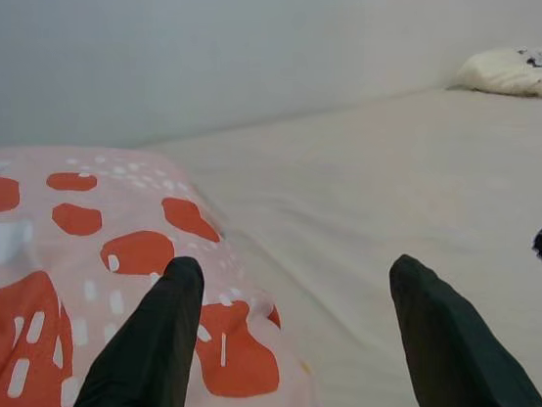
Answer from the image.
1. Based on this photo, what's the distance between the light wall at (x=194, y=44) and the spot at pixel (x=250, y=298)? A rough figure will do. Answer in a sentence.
The light wall at (x=194, y=44) and the spot at pixel (x=250, y=298) sit about 710 millimetres from each other.
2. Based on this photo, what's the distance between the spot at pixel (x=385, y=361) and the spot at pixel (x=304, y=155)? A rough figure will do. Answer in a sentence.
The spot at pixel (x=385, y=361) and the spot at pixel (x=304, y=155) sit about 480 millimetres from each other.
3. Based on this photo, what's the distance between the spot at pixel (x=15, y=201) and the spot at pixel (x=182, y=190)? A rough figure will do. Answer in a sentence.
The spot at pixel (x=15, y=201) and the spot at pixel (x=182, y=190) sit about 162 millimetres from each other.
